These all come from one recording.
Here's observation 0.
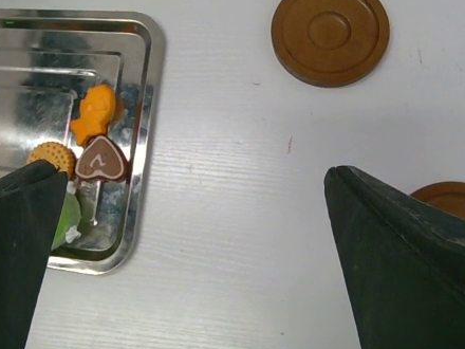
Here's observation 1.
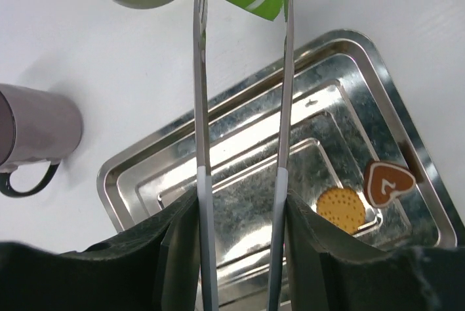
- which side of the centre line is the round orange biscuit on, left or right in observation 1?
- Right.
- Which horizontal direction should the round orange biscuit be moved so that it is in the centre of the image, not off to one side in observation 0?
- Right.
